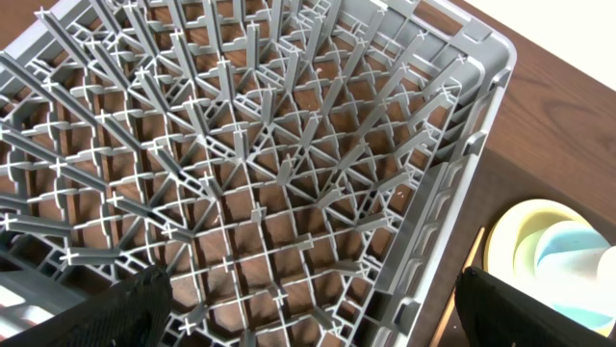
Align with the dish rack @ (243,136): left or right?
1. right
2. left
2.
If the end effector travels 50 centimetres straight along where it's pointed, does it stop short of the dish rack?
1. Yes
2. No
2.
